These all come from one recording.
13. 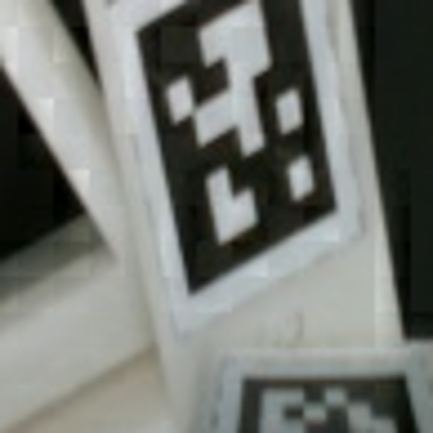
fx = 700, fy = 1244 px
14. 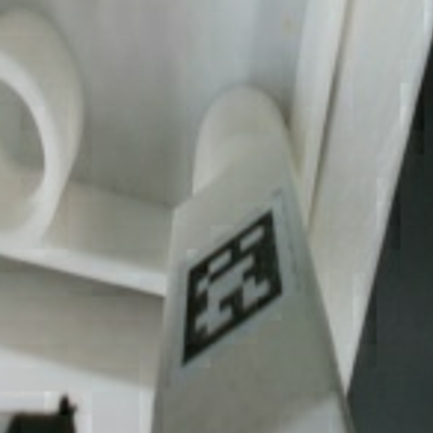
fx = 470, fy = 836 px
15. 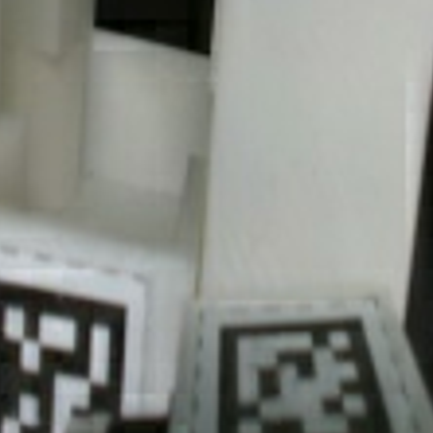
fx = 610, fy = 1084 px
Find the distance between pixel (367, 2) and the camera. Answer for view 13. 18.1 cm
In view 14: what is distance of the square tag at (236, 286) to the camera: 9.4 cm
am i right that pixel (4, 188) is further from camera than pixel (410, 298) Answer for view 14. no
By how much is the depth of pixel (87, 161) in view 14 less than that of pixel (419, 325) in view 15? 3.8 cm
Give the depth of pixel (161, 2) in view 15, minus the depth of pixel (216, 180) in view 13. 4.8 cm
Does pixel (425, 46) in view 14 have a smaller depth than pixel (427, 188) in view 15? yes
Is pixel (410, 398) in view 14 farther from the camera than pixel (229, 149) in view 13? yes
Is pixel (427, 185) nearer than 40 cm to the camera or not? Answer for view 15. yes
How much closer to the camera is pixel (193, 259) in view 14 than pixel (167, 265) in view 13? 3.1 cm
